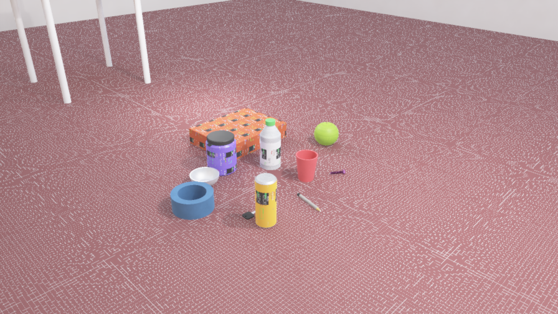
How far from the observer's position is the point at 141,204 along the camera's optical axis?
1217 millimetres

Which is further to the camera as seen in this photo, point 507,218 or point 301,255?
point 507,218

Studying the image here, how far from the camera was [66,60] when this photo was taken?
8.020 ft

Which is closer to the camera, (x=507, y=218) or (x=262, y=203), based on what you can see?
(x=262, y=203)

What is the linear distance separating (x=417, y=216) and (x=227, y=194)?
1.703ft

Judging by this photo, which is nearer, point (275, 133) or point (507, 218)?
point (507, 218)

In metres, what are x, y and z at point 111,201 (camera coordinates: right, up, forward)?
(-0.459, -0.122, 1.226)

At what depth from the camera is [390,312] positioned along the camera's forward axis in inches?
34.87

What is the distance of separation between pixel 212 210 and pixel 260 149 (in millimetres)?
278

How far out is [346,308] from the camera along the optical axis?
89.5 cm

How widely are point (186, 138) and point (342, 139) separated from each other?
0.554 meters

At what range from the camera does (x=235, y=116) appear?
1625 millimetres

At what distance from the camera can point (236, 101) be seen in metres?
1.918

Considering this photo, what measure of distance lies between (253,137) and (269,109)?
1.263ft

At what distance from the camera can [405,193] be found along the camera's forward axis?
1276 millimetres

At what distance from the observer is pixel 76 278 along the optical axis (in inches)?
37.90

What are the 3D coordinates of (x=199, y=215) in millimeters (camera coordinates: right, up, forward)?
(-205, -152, 1155)
